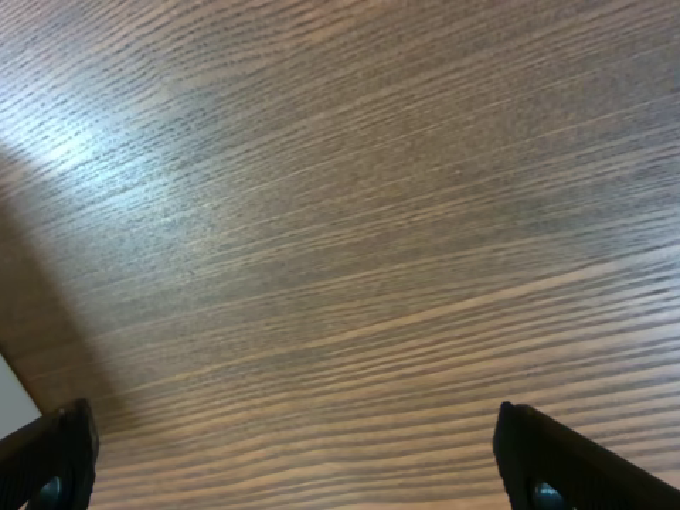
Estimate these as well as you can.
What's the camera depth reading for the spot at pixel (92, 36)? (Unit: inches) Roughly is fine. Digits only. 7
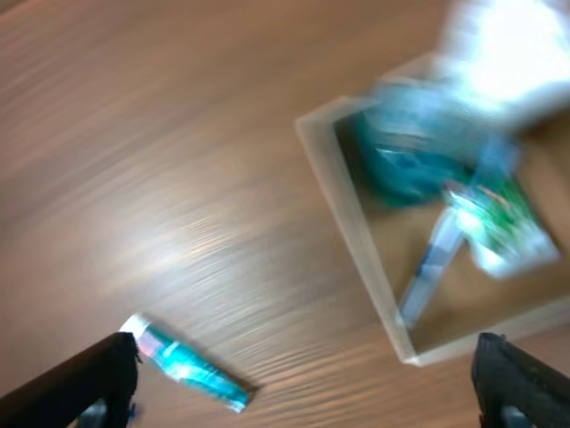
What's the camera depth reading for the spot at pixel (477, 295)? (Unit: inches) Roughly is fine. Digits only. 13
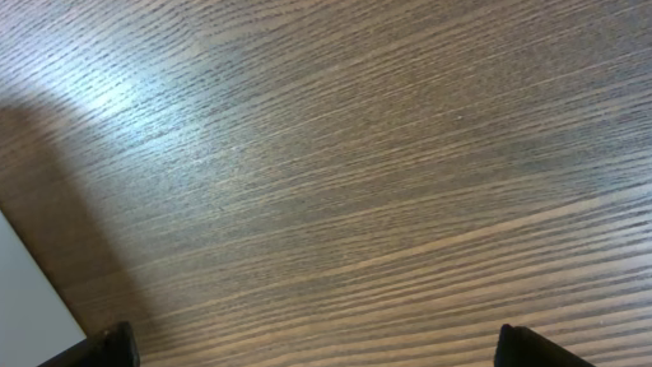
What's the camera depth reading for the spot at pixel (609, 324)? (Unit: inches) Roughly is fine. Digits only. 8
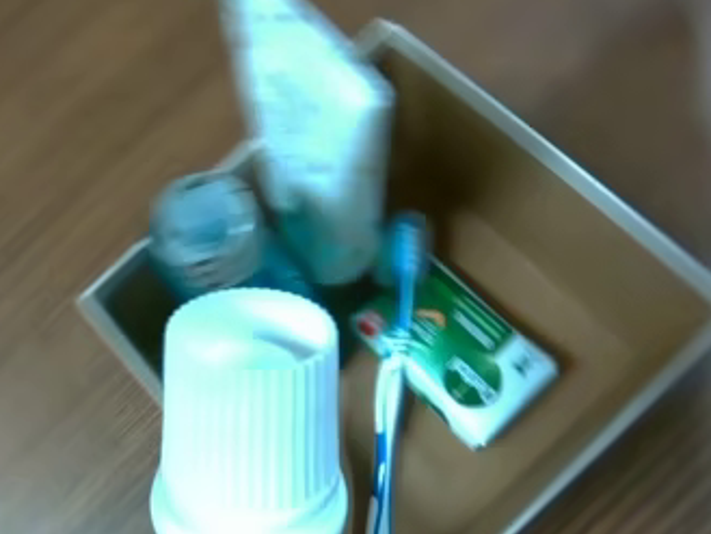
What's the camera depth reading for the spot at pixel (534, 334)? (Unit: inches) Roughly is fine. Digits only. 15
